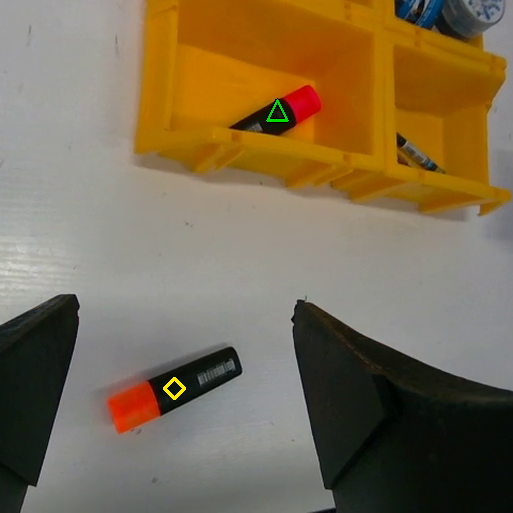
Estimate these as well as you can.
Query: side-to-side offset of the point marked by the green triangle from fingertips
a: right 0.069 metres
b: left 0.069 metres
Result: a: right 0.069 metres
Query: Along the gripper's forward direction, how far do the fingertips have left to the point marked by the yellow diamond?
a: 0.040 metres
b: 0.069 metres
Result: a: 0.040 metres
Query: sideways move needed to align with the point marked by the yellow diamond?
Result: left 0.013 metres
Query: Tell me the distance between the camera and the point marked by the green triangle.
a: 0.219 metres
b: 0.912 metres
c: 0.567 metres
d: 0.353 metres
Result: d: 0.353 metres
